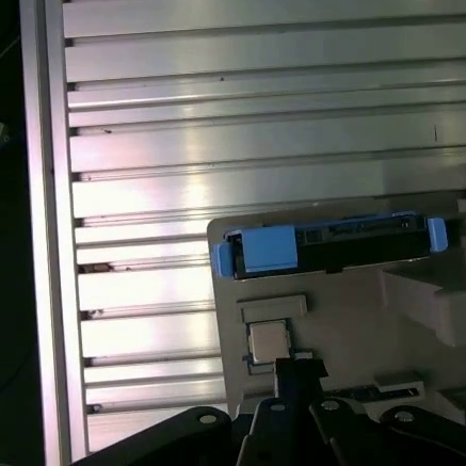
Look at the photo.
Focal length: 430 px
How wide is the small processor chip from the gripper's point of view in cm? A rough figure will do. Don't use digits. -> Three centimetres
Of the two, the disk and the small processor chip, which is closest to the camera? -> The disk
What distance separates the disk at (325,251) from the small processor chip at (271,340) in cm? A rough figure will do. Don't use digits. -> Sixteen centimetres
